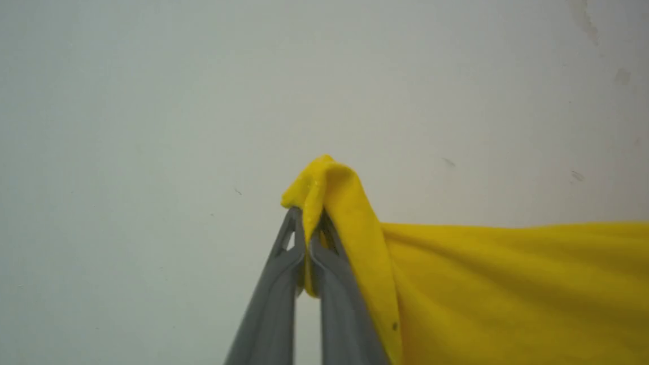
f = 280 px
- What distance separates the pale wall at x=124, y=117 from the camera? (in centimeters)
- Looks like 30 centimeters.
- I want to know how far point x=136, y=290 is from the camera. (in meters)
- 0.29 meters.
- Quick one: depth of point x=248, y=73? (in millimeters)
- 296 millimeters from the camera.
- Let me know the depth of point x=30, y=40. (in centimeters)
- Depth: 31 centimeters.
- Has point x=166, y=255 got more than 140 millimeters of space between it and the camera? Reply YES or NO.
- YES
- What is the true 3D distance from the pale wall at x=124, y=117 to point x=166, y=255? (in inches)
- It comes to 6 inches.
